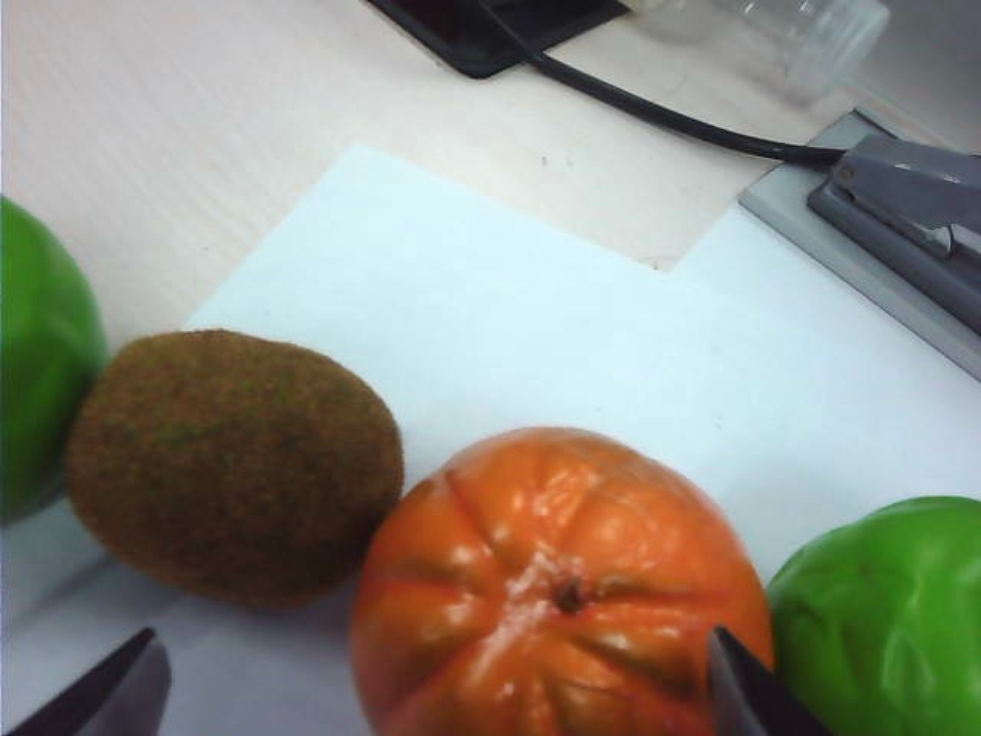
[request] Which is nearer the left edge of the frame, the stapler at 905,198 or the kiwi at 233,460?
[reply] the kiwi
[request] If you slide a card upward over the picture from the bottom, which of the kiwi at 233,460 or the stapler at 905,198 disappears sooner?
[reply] the kiwi
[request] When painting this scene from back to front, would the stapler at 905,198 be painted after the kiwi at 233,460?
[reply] no
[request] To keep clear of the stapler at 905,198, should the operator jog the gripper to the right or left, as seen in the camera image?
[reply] left
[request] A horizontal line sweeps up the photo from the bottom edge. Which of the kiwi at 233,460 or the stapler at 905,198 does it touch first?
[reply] the kiwi
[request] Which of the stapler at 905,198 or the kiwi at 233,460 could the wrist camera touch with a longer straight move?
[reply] the stapler
